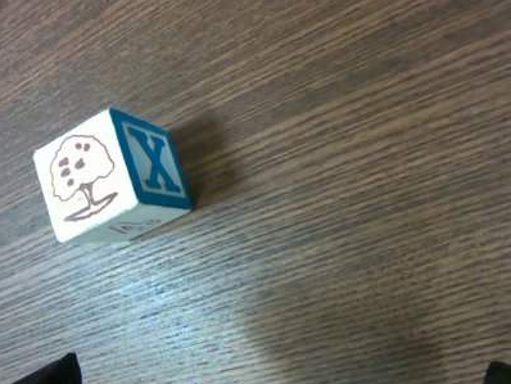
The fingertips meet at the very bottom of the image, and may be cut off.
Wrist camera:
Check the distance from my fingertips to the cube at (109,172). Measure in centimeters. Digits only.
7.2
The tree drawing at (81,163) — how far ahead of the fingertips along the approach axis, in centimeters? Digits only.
4.3
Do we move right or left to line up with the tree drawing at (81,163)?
left
